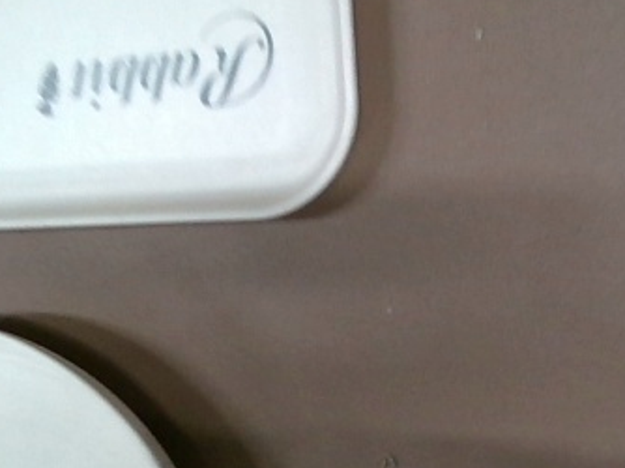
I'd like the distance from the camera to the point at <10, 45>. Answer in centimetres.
26.6 cm.
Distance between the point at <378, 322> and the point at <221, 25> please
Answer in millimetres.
104 mm.
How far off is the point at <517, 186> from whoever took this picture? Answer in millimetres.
209 mm.
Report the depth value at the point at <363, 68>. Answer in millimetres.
224 mm.
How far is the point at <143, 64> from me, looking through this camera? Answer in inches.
9.8 in.
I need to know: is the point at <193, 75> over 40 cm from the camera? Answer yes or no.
No.
